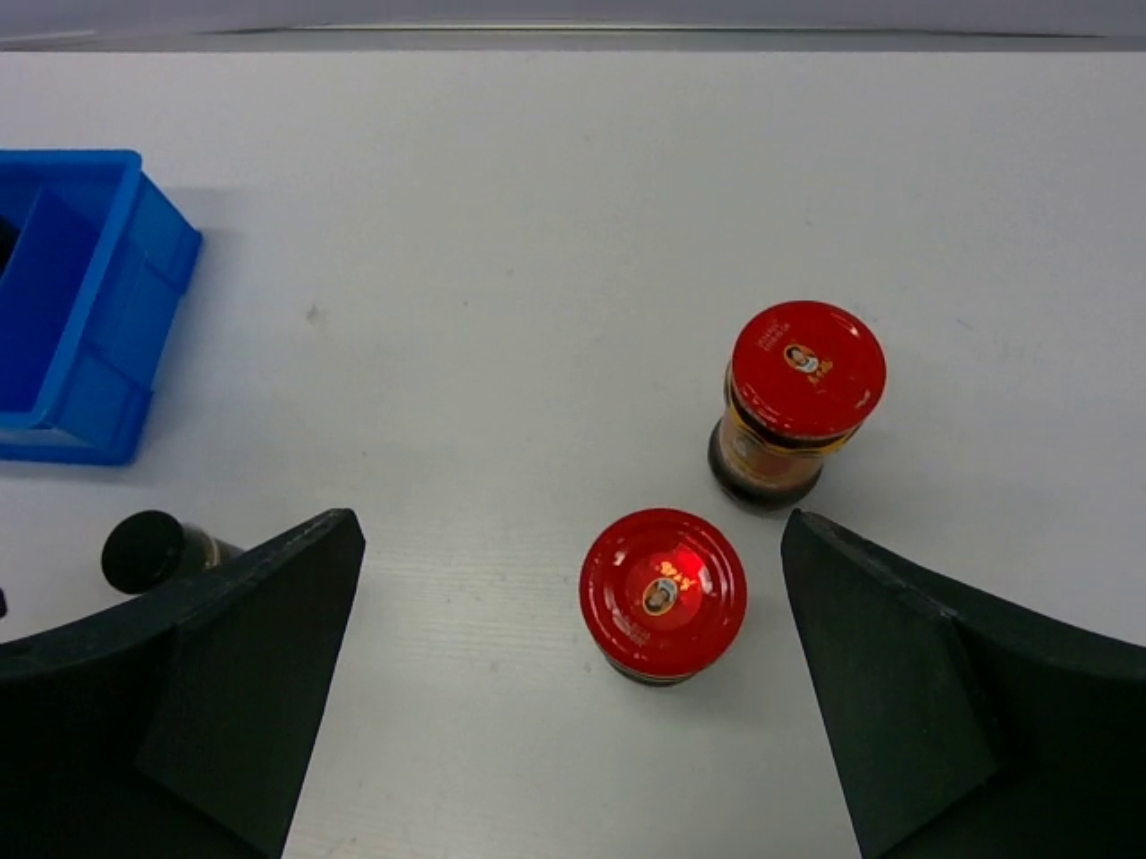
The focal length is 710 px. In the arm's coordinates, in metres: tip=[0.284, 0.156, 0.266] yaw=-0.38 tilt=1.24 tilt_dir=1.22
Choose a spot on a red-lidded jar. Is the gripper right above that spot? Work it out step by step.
Red-lidded jar: pixel (663, 573)
Going straight down, the gripper lands at: (603, 611)
Gap right in the image: about 0.024 m
Gap up in the image: about 0.015 m
Image right, in the arm's axes = (cos(yaw), sin(yaw)) = (cos(-0.38), sin(-0.38)) = (0.929, -0.371)
Image up, in the arm's axes = (-sin(yaw), cos(yaw)) = (0.371, 0.929)
Move = gap right * image right + gap up * image up = 0.024 * (0.929, -0.371) + 0.015 * (0.371, 0.929) = (0.028, 0.005) m
Target = tip + move = (0.284, 0.156) + (0.028, 0.005) = (0.312, 0.161) m
Length of the move = sqrt(0.028^2 + 0.005^2) = 0.028 m
Lined up (within 0.02 m)? 0.028 >= 0.02, so no
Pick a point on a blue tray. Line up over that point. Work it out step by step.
Blue tray: pixel (101, 263)
Going straight down, the gripper lands at: (603, 611)
Gap right in the image: about -0.304 m
Gap up in the image: about 0.218 m
Image right, in the arm's axes = (cos(yaw), sin(yaw)) = (cos(-0.38), sin(-0.38)) = (0.929, -0.371)
Image up, in the arm's axes = (-sin(yaw), cos(yaw)) = (0.371, 0.929)
Move = gap right * image right + gap up * image up = -0.304 * (0.929, -0.371) + 0.218 * (0.371, 0.929) = (-0.202, 0.315) m
Target = tip + move = (0.284, 0.156) + (-0.202, 0.315) = (0.082, 0.471) m
Length of the move = sqrt((-0.202)^2 + 0.315^2) = 0.374 m
Lined up before the move (within 0.02 m)? 0.374 >= 0.02, so no
